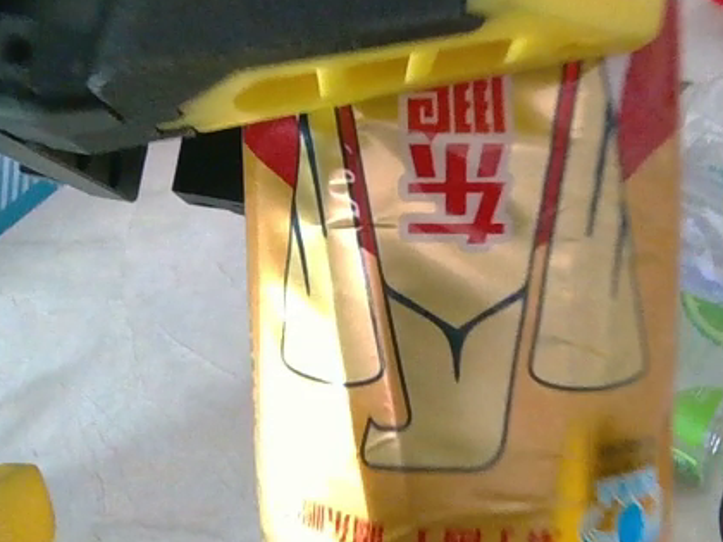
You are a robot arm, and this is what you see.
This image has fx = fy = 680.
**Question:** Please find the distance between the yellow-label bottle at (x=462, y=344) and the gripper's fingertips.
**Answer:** Distance is 25 millimetres.

